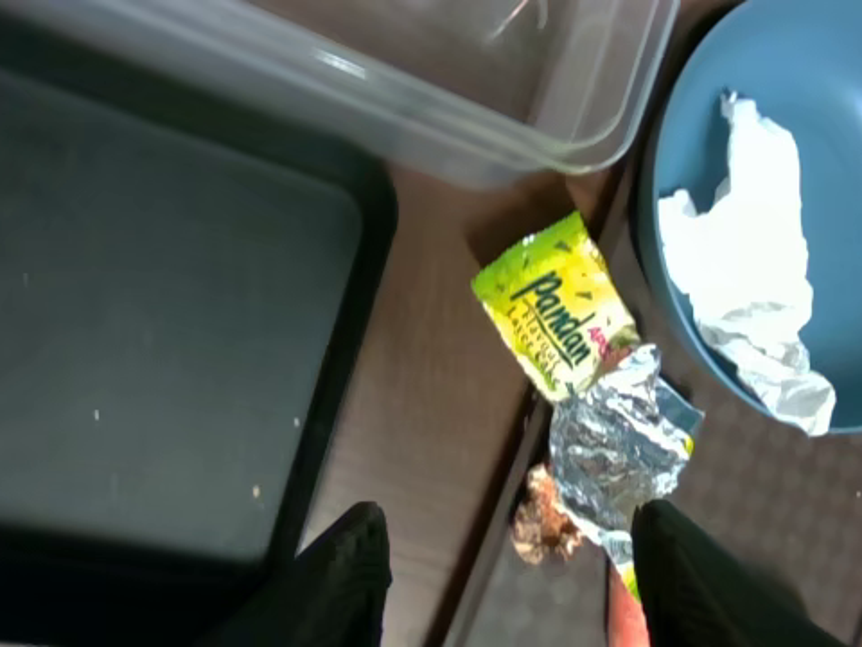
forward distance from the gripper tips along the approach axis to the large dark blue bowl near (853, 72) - 251 millimetres
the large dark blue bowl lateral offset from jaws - right: 174 millimetres
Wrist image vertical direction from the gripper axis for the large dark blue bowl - up
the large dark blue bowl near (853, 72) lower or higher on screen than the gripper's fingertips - higher
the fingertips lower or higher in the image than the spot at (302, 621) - higher
